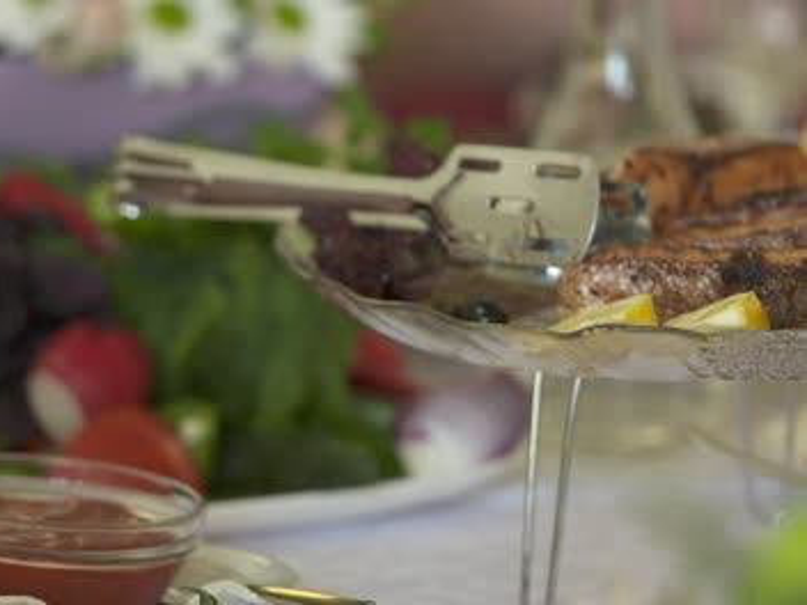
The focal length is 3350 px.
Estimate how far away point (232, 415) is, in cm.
160.1
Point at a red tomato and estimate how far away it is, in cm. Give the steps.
Pixel: (136, 443)
Edge pixels: (83, 429), (196, 464)
Size in pixels = sqrt((196 - 83)**2 + (464 - 429)**2) = 118 px
True size ~ 5.3 cm
Distance = focal length * true size / size in pixels = 3350 * 5.3 / 118 = 150.5 cm
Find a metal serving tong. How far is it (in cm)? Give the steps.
Pixel: (441, 202)
Edge pixels: (120, 175), (647, 216)
Size in pixels = sqrt((647 - 120)**2 + (216 - 175)**2) = 529 px
True size ~ 21.6 cm
Distance = focal length * true size / size in pixels = 3350 * 21.6 / 529 = 136.8 cm
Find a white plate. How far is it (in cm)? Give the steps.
Pixel: (349, 500)
Edge pixels: (207, 523), (507, 475)
Size in pixels = sqrt((507 - 207)**2 + (523 - 475)**2) = 304 px
True size ~ 13.6 cm
Distance = focal length * true size / size in pixels = 3350 * 13.6 / 304 = 149.9 cm
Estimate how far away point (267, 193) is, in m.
1.400
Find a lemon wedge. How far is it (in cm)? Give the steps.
Pixel: (613, 315)
Edge pixels: (551, 328), (652, 308)
Size in pixels = sqrt((652 - 551)**2 + (328 - 308)**2) = 103 px
True size ~ 3.9 cm
Distance = focal length * true size / size in pixels = 3350 * 3.9 / 103 = 126.8 cm
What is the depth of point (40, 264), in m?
1.600
